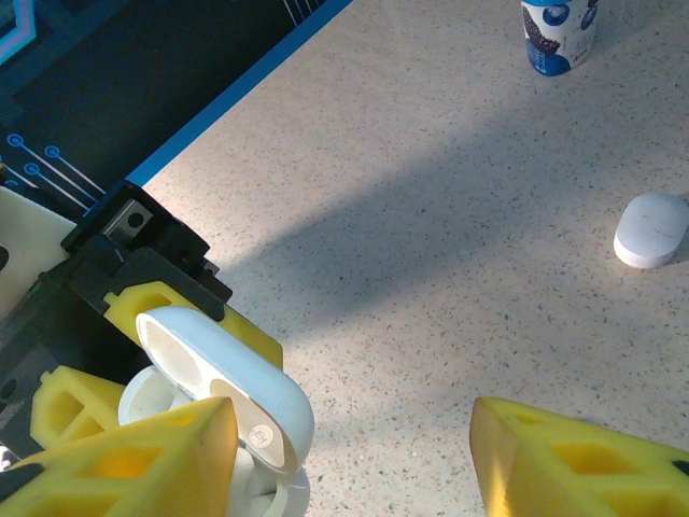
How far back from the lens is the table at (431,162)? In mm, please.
~448 millimeters
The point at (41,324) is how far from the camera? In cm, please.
~13.7 centimeters
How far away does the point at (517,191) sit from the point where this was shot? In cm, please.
~39.2 centimeters
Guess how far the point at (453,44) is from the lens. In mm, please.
~537 millimeters
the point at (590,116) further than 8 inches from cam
yes
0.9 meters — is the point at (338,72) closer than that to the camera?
yes
